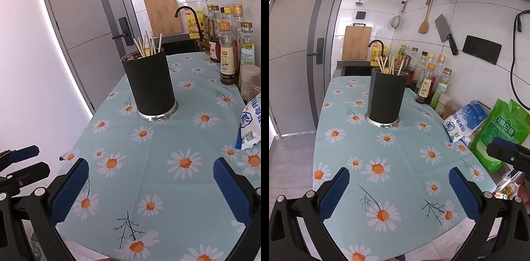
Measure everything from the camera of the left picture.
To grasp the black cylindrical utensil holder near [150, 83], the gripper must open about 0.100 metres.
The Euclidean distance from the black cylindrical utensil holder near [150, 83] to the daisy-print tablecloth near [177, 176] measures 0.209 metres.
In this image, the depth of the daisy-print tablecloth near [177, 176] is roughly 0.259 metres.
